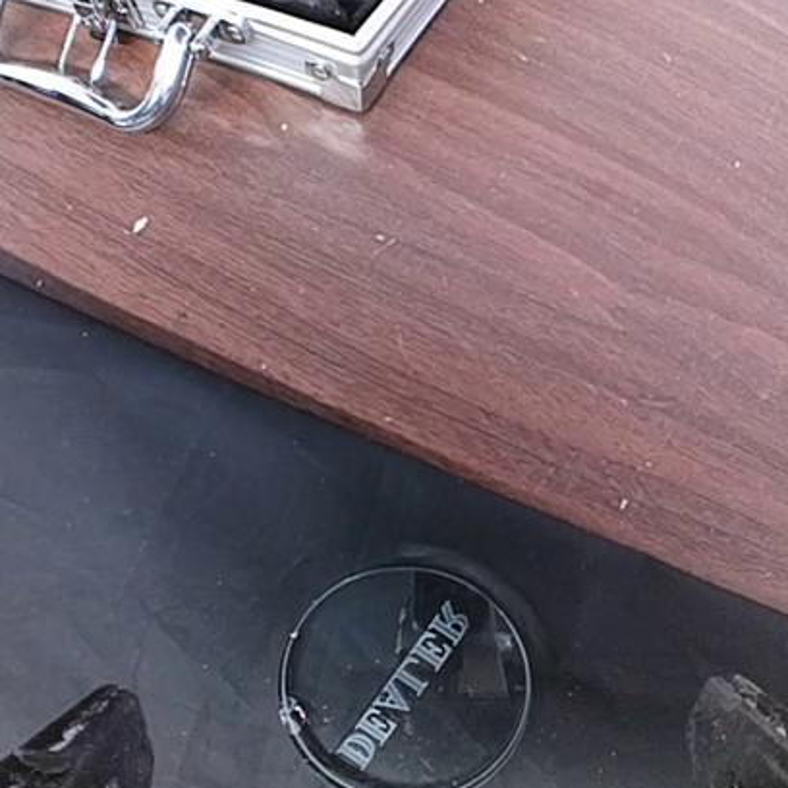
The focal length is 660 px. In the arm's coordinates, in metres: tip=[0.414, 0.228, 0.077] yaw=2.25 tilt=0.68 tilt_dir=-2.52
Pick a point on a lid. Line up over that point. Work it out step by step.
Lid: at (404, 665)
Where the gripper would land: (409, 670)
Gap right in the picture ≈ -0.002 m
Gap up in the picture ≈ 0.001 m
Picture right, in the arm's axes = (cos(yaw), sin(yaw)) = (cos(2.25), sin(2.25)) = (-0.628, 0.778)
Picture up, in the arm's axes = (-sin(yaw), cos(yaw)) = (-0.778, -0.628)
Move = gap right * picture right + gap up * picture up = -0.002 * (-0.628, 0.778) + 0.001 * (-0.778, -0.628) = (0.000, -0.002) m
New position = tip + move = (0.414, 0.228) + (0.000, -0.002) = (0.414, 0.226) m
Length of the move = sqrt(0.000^2 + (-0.002)^2) = 0.002 m
Lined up already (within 0.02 m)? 0.002 < 0.02, so yes
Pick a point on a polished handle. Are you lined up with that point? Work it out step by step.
Polished handle: at (184, 45)
Where the gripper would land: (409, 670)
Gap right in the picture ≈ -0.064 m
Gap up in the picture ≈ 0.169 m
Picture right, in the arm's axes = (cos(yaw), sin(yaw)) = (cos(2.25), sin(2.25)) = (-0.628, 0.778)
Picture up, in the arm's axes = (-sin(yaw), cos(yaw)) = (-0.778, -0.628)
Move = gap right * picture right + gap up * picture up = -0.064 * (-0.628, 0.778) + 0.169 * (-0.778, -0.628) = (-0.091, -0.156) m
New position = tip + move = (0.414, 0.228) + (-0.091, -0.156) = (0.323, 0.072) m
Length of the move = sqrt((-0.091)^2 + (-0.156)^2) = 0.181 m
Lined up (within 0.02 m)? 0.181 >= 0.02, so no
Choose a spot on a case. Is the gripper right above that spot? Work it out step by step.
Case: at (313, 6)
Where the gripper would land: (409, 670)
Gap right in the picture ≈ -0.025 m
Gap up in the picture ≈ 0.170 m
Picture right, in the arm's axes = (cos(yaw), sin(yaw)) = (cos(2.25), sin(2.25)) = (-0.628, 0.778)
Picture up, in the arm's axes = (-sin(yaw), cos(yaw)) = (-0.778, -0.628)
Move = gap right * picture right + gap up * picture up = -0.025 * (-0.628, 0.778) + 0.170 * (-0.778, -0.628) = (-0.117, -0.126) m
New position = tip + move = (0.414, 0.228) + (-0.117, -0.126) = (0.297, 0.102) m
Length of the move = sqrt((-0.117)^2 + (-0.126)^2) = 0.172 m
Lined up (within 0.02 m)? 0.172 >= 0.02, so no
